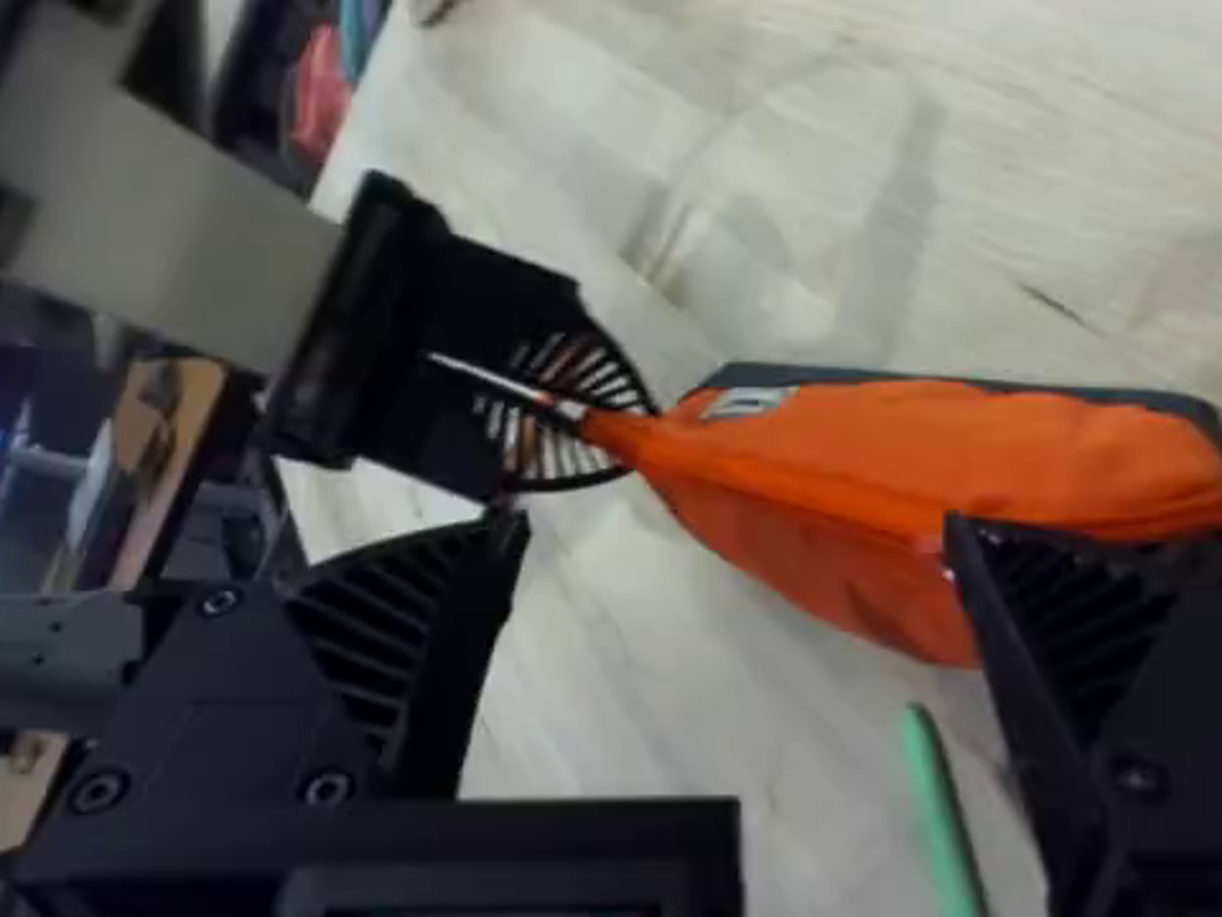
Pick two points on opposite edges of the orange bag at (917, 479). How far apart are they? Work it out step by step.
Actual span ≈ 8.4 cm
Endpoints: (897, 648), (929, 380)
Span in pixels = √((929 - 897)² + (648 - 380)²) = 270 px
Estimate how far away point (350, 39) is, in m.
1.088
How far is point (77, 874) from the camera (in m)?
0.098
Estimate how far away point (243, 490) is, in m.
3.176
